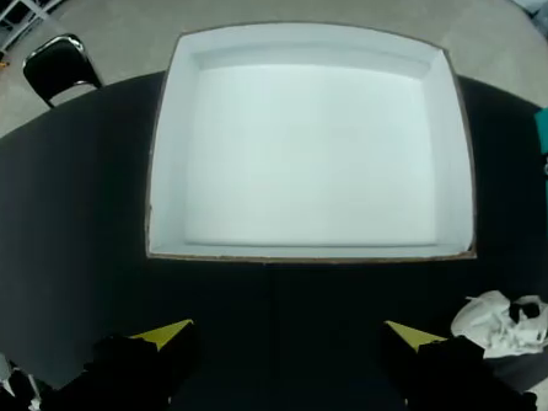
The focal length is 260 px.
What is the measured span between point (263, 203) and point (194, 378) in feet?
0.989

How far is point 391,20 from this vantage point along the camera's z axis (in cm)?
43.0

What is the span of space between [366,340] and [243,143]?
0.337 meters

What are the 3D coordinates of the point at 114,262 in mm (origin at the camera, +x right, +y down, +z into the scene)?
(-265, 87, 363)

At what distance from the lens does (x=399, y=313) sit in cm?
32.5

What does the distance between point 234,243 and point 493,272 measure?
43.5cm

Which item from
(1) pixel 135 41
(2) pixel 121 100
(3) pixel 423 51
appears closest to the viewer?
(3) pixel 423 51

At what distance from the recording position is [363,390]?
31.6cm

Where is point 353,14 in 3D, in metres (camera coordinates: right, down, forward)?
(0.162, -0.426, 0.437)

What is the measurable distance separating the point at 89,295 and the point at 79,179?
21.3 cm

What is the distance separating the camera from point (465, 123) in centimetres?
25.1

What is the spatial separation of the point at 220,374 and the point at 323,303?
20.0cm

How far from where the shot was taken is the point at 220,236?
35.0 centimetres

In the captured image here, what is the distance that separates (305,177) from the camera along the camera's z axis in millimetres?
351

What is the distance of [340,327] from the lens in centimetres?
33.0

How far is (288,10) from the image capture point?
441mm

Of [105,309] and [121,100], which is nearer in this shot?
[105,309]

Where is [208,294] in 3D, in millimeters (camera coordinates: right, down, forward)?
(-96, 126, 348)

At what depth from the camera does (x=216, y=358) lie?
33.8 cm

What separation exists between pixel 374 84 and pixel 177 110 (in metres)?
0.294

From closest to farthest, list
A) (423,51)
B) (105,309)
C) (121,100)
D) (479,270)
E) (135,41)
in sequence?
(423,51)
(479,270)
(105,309)
(121,100)
(135,41)

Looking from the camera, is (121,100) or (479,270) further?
(121,100)

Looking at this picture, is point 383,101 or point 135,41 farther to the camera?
point 135,41
